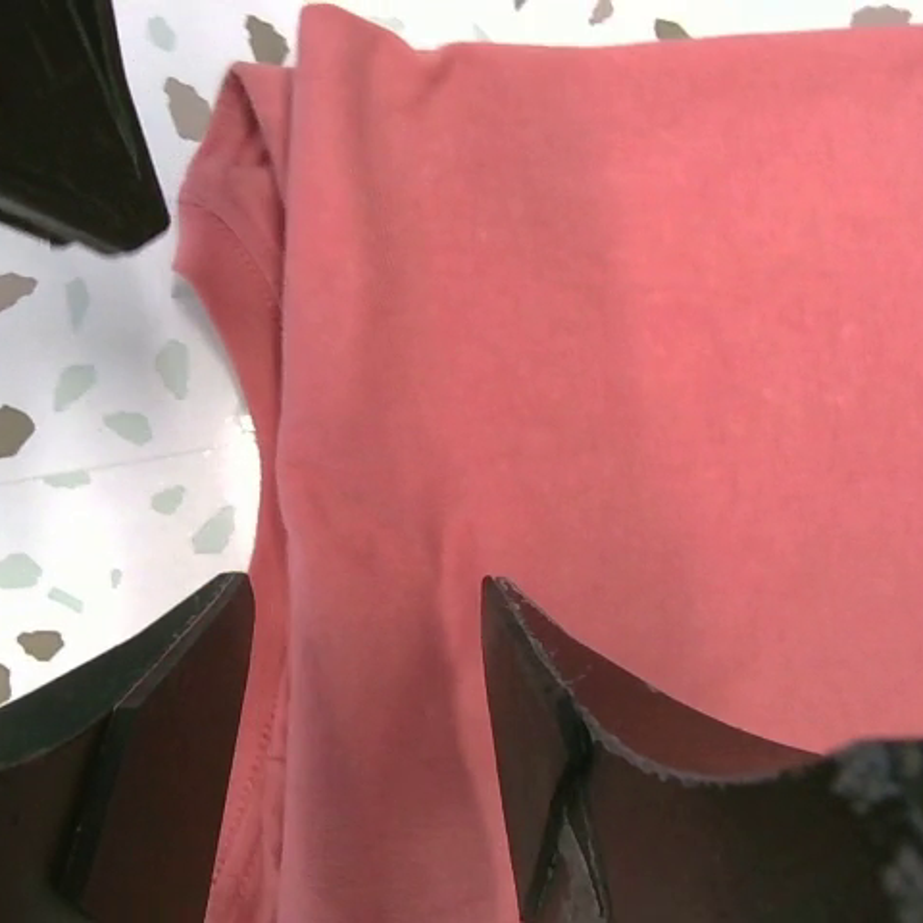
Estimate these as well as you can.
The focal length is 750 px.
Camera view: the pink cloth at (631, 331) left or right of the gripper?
right
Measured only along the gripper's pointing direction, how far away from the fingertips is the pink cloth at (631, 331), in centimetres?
about 7.1 centimetres
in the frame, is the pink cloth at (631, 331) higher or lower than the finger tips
higher
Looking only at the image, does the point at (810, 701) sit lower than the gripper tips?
yes
